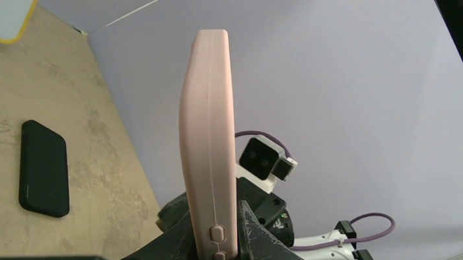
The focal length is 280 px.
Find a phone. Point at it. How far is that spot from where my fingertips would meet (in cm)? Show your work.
Where the fingertips would meet: pixel (222, 206), depth ≈ 14.8 cm
Phone: pixel (43, 197), depth ≈ 38.8 cm
Ahead = object depth - fingertip depth = 38.8 - 14.8 = 24.0 cm
Right of the fingertips ≈ -26.3 cm
Down from the fingertips ≈ 2.8 cm
Straight-line distance = sqrt(ahead^2 + right^2 + down^2) = sqrt(24.0^2 + (-26.3)^2 + 2.8^2) = 35.7 cm
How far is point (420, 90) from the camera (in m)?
0.758
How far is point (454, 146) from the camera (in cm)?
75.4
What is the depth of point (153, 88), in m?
0.815
